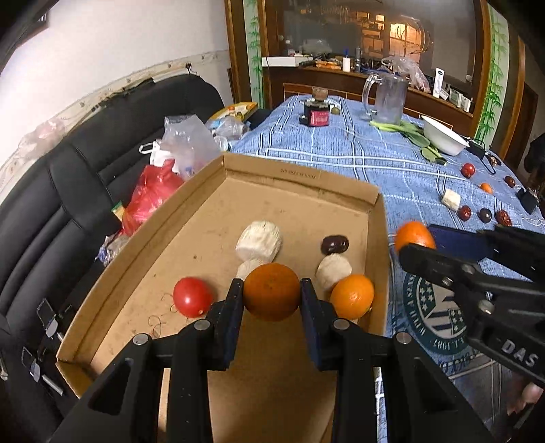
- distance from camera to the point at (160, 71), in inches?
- 33.5 in.
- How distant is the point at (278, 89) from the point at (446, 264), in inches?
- 52.0 in.
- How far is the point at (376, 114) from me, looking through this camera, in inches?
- 16.9 in.
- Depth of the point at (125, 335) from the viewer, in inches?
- 5.1 in.
